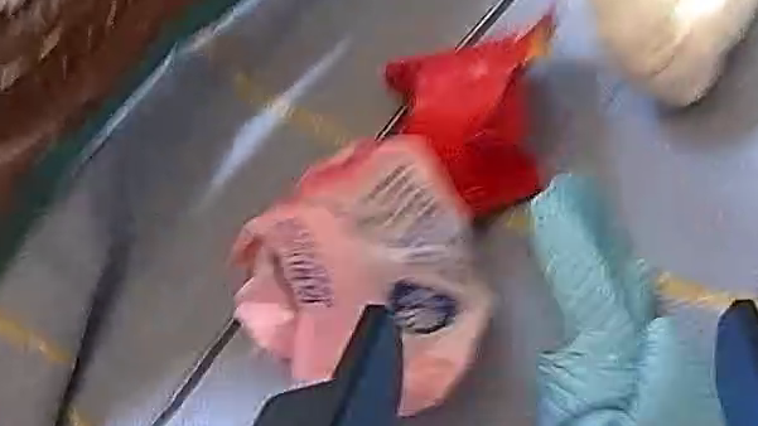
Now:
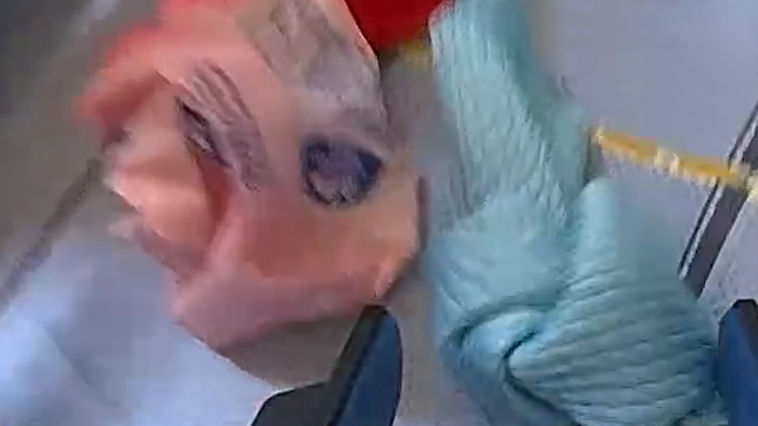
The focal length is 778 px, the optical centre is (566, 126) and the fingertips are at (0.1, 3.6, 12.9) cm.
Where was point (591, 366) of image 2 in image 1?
out of view
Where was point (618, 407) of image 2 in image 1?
out of view
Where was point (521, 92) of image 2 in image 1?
[601, 254]
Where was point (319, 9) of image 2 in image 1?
[425, 183]
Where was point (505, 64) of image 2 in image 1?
[588, 234]
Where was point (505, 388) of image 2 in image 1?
out of view
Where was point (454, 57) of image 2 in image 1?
[549, 230]
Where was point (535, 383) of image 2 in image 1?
out of view
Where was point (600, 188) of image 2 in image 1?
[663, 321]
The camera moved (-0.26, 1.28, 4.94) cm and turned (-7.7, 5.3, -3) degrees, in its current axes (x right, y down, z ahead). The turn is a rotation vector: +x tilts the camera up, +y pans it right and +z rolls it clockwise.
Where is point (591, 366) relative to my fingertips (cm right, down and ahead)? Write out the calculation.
Match in image 1: out of view, so can't triangulate
Estimated depth ≈ 12.0 cm
Right of the camera = (x − centre x) × depth / focal length = (591 − 566) × 12.0 / 778 = 0.4 cm
Down from the camera = (y − centre y) × depth / focal length = (366 − 126) × 12.0 / 778 = 3.7 cm
Offset = (right, down, depth) − fingertips = (0.4, 3.7, 12.0) − (0.1, 3.6, 12.9) = (0.3, 0.1, -0.9) cm
Would the fingertips close on that exact spot? yes
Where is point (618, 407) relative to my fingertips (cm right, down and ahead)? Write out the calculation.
Match in image 1: out of view, so can't triangulate
Estimated depth ≈ 12.0 cm
Right of the camera ≈ 0.8 cm
Down from the camera ≈ 4.6 cm
Offset = (right, down, depth) − fingertips = (0.8, 4.6, 12.0) − (0.1, 3.6, 12.9) = (0.7, 1.0, -0.9) cm
Would the fingertips close on that exact spot? yes
